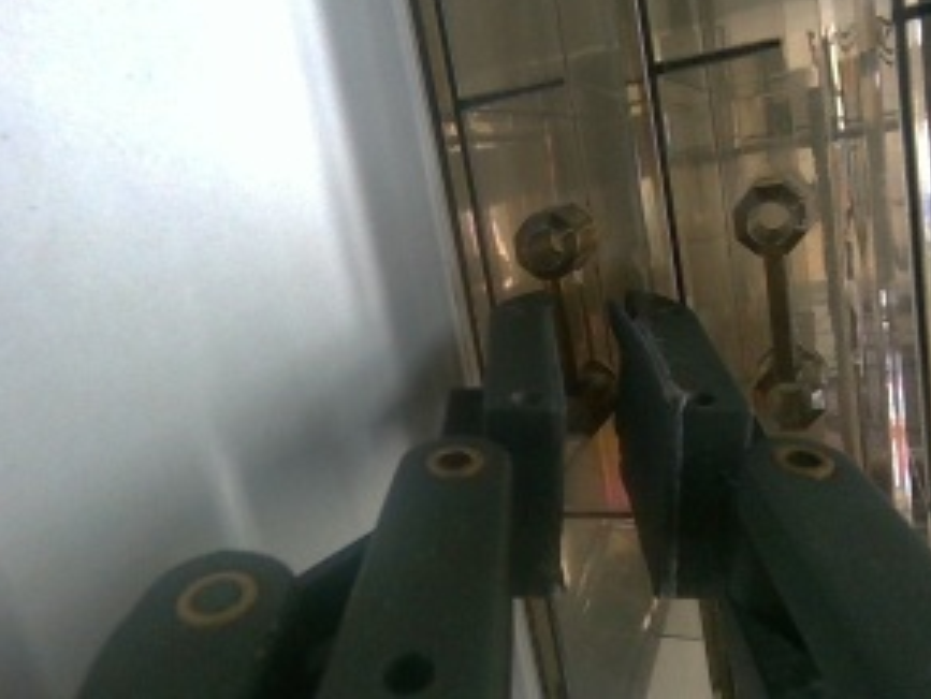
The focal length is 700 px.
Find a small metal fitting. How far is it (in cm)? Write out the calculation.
Position in the image: (555, 236)
Edges: (520, 259), (595, 222)
Size in pixels = √((595 - 520)² + (259 - 222)²) = 84 px
True size ≈ 1.1 cm
Depth = focal length × true size / size in pixels = 700 × 1.1 / 84 = 9.2 cm
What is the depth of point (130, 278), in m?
0.067
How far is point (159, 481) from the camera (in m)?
0.068
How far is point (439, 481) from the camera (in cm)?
6.4
